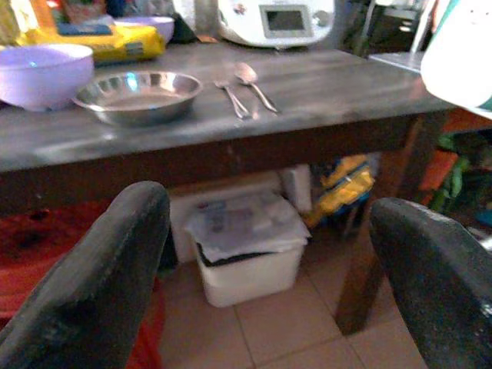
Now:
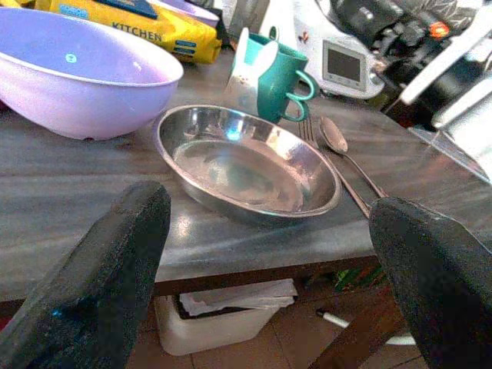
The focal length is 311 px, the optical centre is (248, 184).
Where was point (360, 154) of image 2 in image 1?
[274, 82]
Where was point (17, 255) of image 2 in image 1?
out of view
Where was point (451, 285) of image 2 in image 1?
on the gripper
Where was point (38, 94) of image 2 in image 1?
out of view
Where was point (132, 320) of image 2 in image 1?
on the gripper
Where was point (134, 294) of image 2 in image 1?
on the gripper
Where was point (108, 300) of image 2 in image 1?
on the gripper
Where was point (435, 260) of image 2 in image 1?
on the gripper
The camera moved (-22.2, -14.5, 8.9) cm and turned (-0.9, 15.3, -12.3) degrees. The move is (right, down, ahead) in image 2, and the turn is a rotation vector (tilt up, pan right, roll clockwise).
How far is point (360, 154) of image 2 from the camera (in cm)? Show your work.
Match in image 1: (274, 82)
Lens distortion: small
With the camera's turn undone = (274, 82) rotated by (0.9, -15.3, 12.3) degrees = (213, 75)
Disparity in x = 213 - 360 = -147 px
Pixels from centre = 213 - 248 = -35 px
Depth = (focal length * move right - pixels from centre * move ahead) / disparity = (311 * (-22.2) - (-35) * 8.9) / (-147) = (-6904.2 - (-311.5)) / (-147) = -6592.7 / (-147) = 44.8 cm
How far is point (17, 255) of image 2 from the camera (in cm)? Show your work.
Match in image 1: out of view, so can't triangulate
Depth by eye: about 15.8 cm
